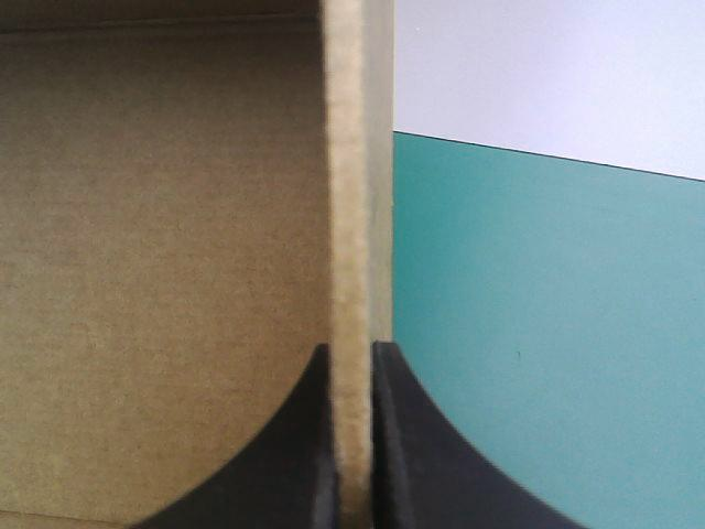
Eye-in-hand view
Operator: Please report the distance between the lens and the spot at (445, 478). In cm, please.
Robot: Maybe 7.0 cm.
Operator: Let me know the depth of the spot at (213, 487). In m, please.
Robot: Estimated at 0.067 m.
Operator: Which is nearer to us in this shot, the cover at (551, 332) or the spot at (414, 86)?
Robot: Closer: the cover at (551, 332)
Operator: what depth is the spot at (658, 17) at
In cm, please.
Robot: Roughly 60.2 cm.
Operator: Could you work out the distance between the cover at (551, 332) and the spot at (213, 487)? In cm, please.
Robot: About 44.8 cm, straight-line.
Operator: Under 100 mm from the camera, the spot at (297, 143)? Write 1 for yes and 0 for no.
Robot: 0
